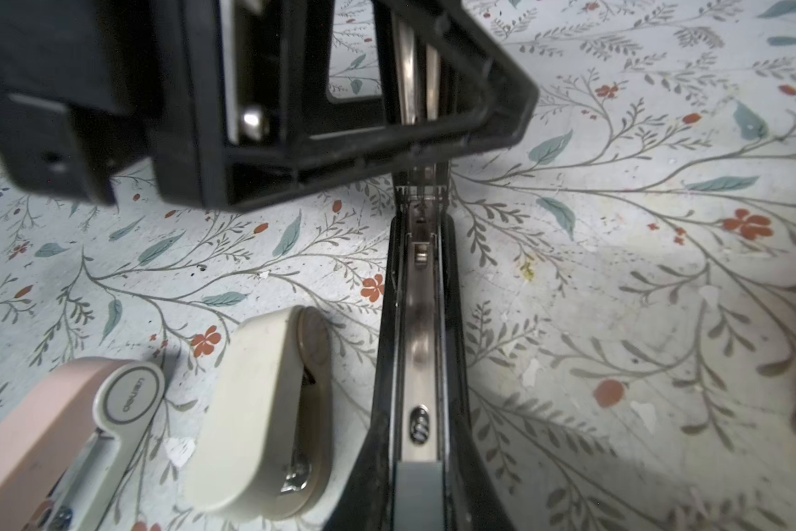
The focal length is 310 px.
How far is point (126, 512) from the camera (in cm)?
11.9
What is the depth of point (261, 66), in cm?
6.2
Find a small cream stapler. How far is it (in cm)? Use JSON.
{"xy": [262, 416], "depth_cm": 9.0}
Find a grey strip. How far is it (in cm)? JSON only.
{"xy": [418, 491], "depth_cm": 7.3}
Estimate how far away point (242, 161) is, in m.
0.064
